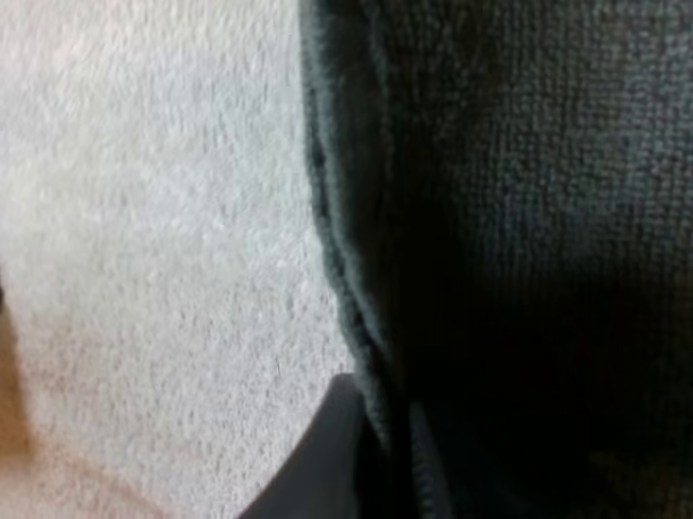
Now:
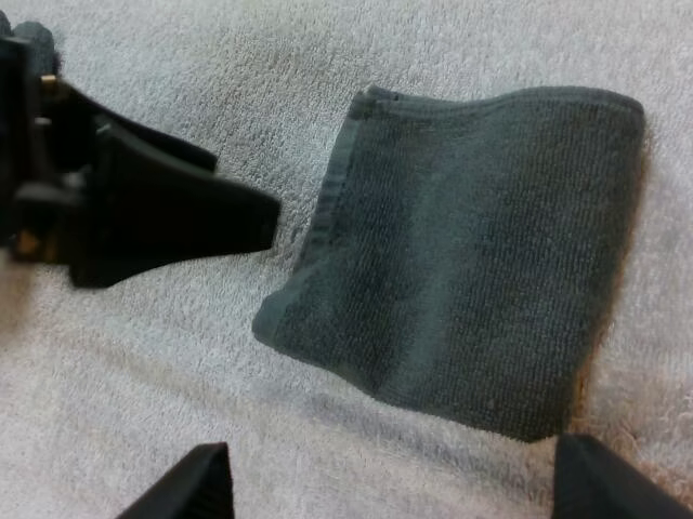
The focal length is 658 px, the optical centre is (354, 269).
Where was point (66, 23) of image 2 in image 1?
out of view
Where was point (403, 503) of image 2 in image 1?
out of view
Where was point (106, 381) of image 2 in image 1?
out of view
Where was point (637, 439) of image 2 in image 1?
out of view
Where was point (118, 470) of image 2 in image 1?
out of view
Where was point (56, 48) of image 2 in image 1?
out of view
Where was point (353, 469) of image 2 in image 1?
out of view
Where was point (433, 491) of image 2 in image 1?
out of view
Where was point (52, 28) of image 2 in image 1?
out of view
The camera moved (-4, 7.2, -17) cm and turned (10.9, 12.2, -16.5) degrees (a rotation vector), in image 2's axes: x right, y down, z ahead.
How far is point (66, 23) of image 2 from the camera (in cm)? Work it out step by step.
In image 1: out of view, so can't triangulate
Estimated depth ~ 47.4 cm
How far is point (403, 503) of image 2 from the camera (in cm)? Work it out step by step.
In image 1: out of view, so can't triangulate
Estimated depth ~ 29.9 cm
